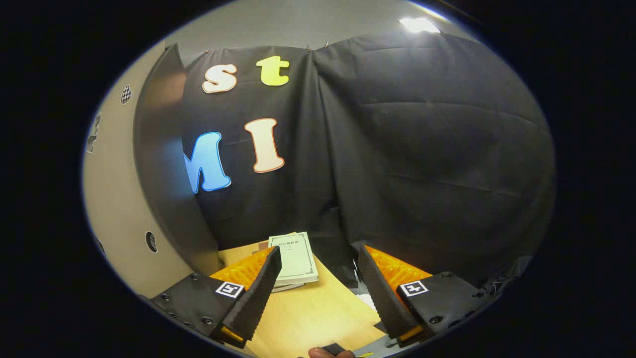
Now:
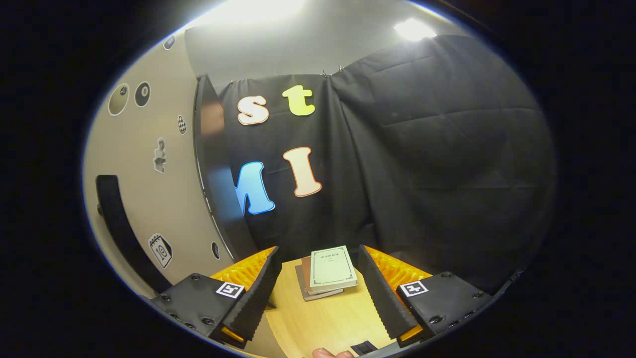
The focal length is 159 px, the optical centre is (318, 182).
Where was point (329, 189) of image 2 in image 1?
[292, 166]
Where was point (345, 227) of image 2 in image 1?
[307, 209]
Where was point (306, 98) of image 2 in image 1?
[281, 69]
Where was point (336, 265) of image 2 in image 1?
[295, 256]
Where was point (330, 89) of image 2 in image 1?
[310, 63]
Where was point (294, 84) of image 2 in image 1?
[272, 55]
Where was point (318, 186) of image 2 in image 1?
[280, 162]
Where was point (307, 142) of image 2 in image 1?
[274, 114]
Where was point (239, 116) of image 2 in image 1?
[204, 84]
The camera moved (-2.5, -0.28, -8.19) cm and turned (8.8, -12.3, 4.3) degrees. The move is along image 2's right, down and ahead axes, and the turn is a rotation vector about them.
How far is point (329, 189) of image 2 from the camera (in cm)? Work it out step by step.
In image 1: (292, 166)
Lens distortion: small
Without the rotation = (292, 166) rotated by (-8.8, 12.3, -4.3) degrees = (326, 191)
Shift in x = 326 - 329 = -3 px, too small to triangulate
Depth ~ 94.0 cm
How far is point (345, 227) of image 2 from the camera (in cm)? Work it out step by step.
In image 1: (307, 209)
Lens distortion: too large to triangulate
Depth ~ 93.2 cm
